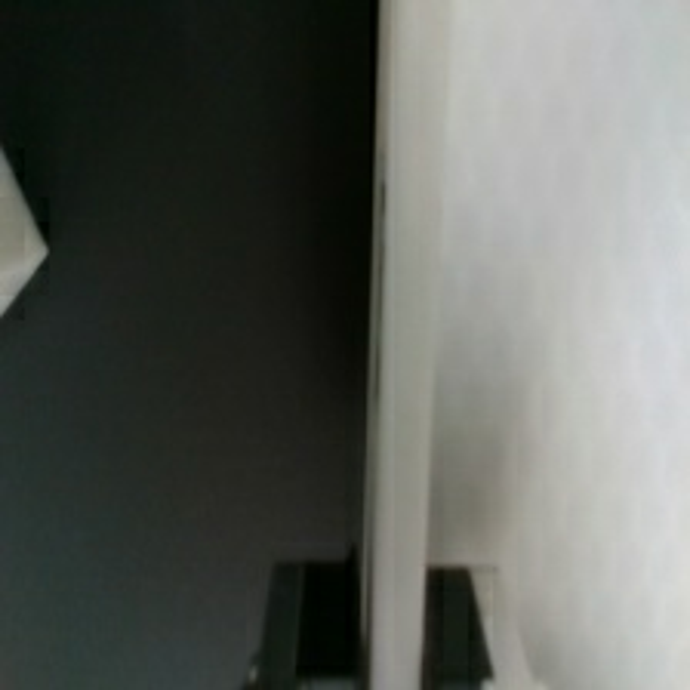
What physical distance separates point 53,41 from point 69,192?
0.052 feet

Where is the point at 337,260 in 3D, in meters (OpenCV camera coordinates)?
(-0.003, -0.009, 0.097)

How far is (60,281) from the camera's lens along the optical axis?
9.8 centimetres

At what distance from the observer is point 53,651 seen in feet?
0.36

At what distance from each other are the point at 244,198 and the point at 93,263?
3.1 cm

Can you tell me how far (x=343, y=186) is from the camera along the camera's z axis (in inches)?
3.72

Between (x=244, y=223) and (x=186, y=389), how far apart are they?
0.02m

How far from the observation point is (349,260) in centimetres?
9.7

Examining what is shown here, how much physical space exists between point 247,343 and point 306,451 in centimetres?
1.8

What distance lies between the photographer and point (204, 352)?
0.10 meters

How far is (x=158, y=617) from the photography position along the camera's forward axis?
0.355ft

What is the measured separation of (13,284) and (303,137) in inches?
2.38

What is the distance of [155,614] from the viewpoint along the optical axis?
10.8 centimetres

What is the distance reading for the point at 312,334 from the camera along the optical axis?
99 millimetres

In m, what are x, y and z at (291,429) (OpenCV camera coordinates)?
(-0.012, 0.011, 0.101)

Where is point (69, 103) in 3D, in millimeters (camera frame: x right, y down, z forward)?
(-54, -25, 93)

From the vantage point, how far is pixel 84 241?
0.318ft
